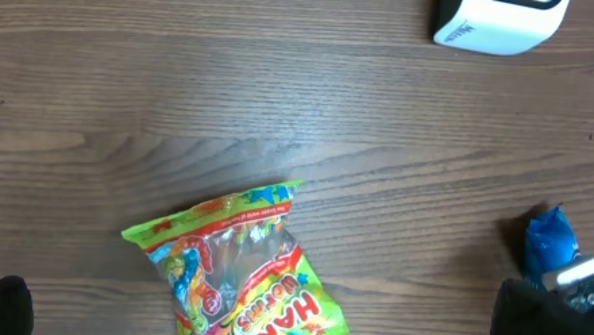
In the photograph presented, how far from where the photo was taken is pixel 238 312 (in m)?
0.349

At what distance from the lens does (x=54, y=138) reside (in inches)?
13.89

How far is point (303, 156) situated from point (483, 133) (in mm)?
177

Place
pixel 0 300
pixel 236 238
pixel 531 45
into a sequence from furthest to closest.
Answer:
pixel 531 45, pixel 236 238, pixel 0 300

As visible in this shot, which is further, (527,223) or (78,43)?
(527,223)

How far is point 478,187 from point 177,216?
28.1 cm

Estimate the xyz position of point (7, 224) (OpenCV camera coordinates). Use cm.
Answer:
(-24.2, 4.8, 34.6)

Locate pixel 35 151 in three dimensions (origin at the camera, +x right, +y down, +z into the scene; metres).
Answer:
(-0.221, -0.013, 0.350)

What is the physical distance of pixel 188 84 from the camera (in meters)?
0.375

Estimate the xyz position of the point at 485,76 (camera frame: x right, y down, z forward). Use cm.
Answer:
(17.9, -8.8, 43.2)

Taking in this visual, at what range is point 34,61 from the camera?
0.348 m

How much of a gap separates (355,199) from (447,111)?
0.398 ft

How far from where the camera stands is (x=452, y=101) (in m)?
0.425

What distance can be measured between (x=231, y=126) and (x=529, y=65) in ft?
0.970

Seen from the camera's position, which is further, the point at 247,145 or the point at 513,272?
the point at 513,272

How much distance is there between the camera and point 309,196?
399 millimetres

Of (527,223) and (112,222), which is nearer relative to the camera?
(112,222)

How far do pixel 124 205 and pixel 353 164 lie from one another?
205mm

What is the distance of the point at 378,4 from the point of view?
409 mm

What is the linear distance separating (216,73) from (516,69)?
288 millimetres

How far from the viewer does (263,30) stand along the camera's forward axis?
1.272ft

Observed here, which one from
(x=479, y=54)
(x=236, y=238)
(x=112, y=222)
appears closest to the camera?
(x=236, y=238)

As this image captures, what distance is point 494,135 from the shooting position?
435 millimetres
